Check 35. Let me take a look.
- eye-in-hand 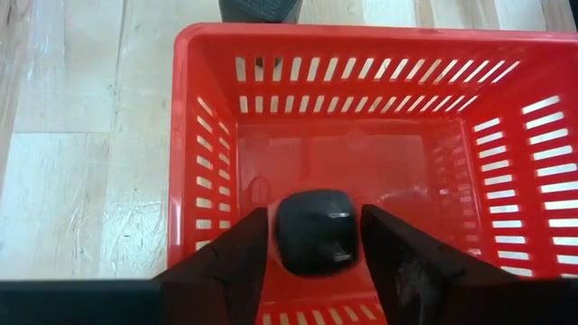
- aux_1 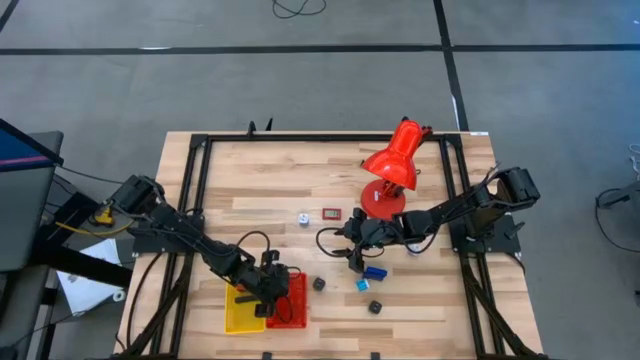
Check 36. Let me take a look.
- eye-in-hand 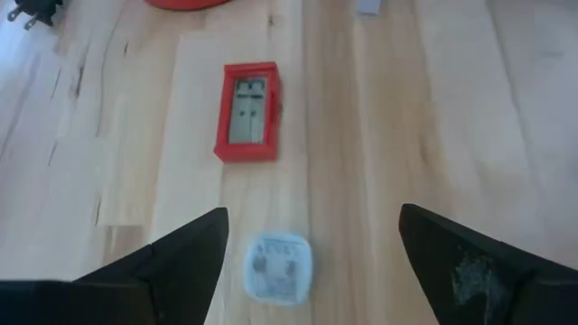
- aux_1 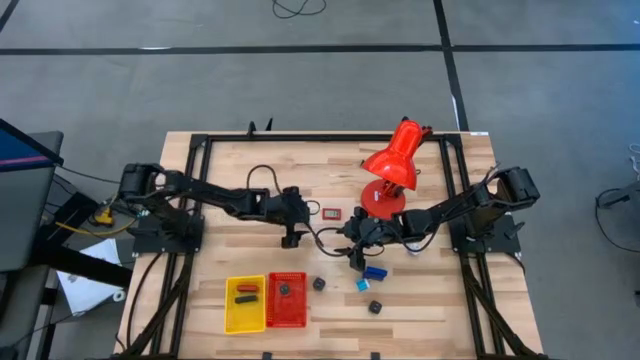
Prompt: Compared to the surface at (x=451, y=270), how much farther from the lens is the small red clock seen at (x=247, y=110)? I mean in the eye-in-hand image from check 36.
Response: It's 0.103 meters farther away.

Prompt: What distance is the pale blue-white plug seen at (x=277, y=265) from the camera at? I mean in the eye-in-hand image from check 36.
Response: The camera is 0.128 meters from the pale blue-white plug seen at (x=277, y=265).

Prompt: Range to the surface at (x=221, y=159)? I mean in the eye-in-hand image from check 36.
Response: Approximately 0.181 meters.

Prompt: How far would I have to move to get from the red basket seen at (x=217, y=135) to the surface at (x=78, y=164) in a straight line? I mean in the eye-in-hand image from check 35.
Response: 0.075 meters or so.

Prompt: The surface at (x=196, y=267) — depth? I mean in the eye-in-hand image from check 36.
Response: Roughly 0.078 meters.

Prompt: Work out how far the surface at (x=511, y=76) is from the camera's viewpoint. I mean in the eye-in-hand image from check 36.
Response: About 0.175 meters from the camera.

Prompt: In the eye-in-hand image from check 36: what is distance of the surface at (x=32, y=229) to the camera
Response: I'd estimate 0.192 meters.

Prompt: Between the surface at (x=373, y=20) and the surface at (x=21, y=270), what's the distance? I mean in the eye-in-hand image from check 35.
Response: 0.215 meters

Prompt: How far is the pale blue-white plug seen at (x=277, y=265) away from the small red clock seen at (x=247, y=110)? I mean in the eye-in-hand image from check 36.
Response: Estimated: 0.097 meters.

